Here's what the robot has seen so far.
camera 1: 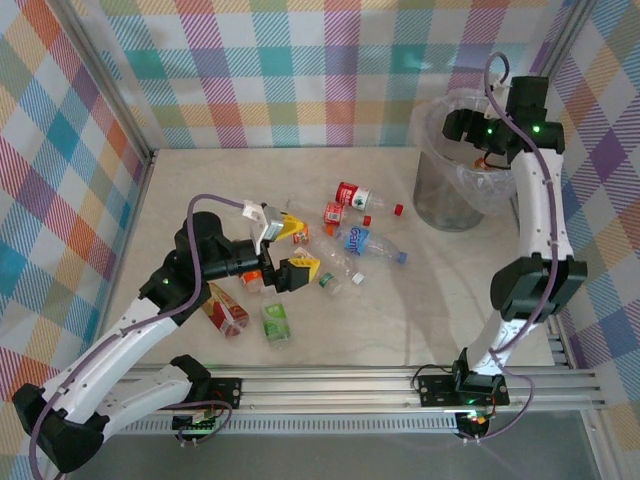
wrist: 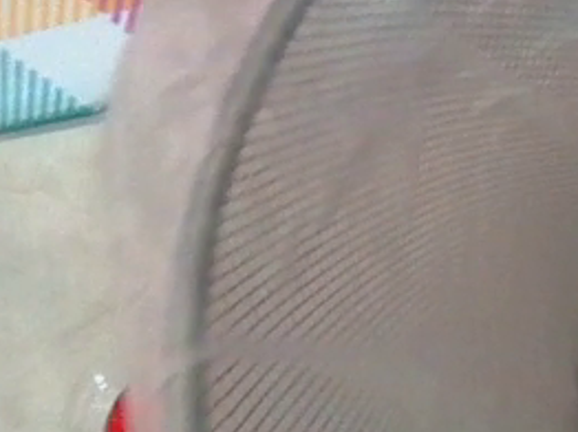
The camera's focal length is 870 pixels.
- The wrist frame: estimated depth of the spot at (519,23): 8.7 inches
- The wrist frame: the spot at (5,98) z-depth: 25.6 inches
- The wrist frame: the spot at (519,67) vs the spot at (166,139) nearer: the spot at (166,139)
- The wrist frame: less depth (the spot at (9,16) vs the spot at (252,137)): the spot at (252,137)
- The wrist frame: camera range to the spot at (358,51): 7.8 inches
